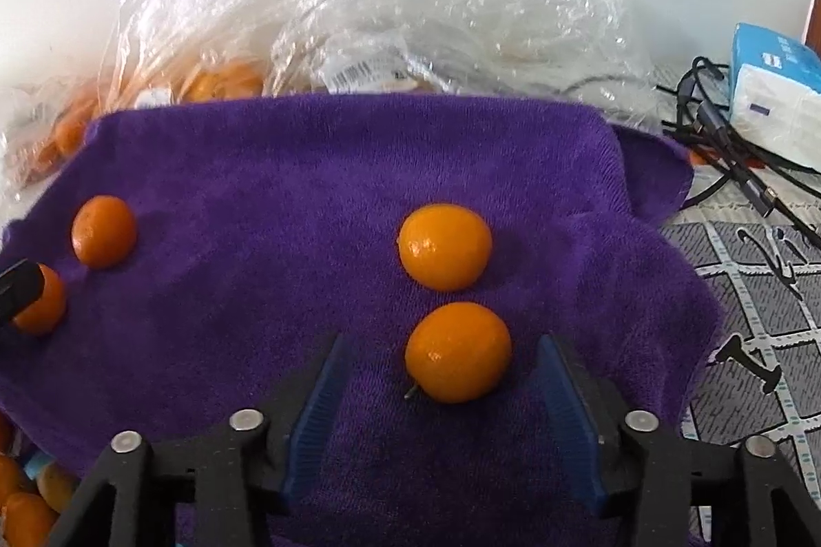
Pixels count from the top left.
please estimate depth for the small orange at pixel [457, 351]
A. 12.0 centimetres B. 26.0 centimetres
A
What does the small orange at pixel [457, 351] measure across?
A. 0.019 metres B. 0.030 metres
B
